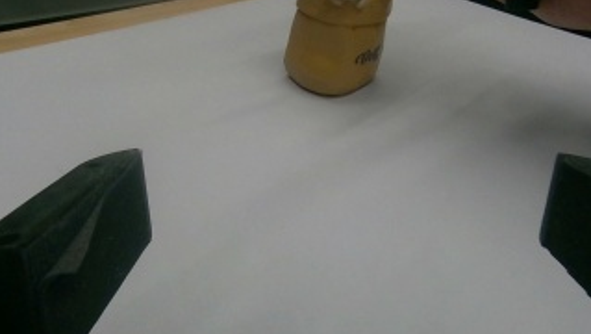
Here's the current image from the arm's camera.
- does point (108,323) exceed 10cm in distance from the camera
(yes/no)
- yes
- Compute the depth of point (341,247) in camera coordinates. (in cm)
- about 21.2cm
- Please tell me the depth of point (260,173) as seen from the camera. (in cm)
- about 25.1cm
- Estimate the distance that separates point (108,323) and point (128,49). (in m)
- about 0.269m
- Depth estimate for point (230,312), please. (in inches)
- about 7.1in
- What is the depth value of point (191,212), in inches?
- about 8.8in
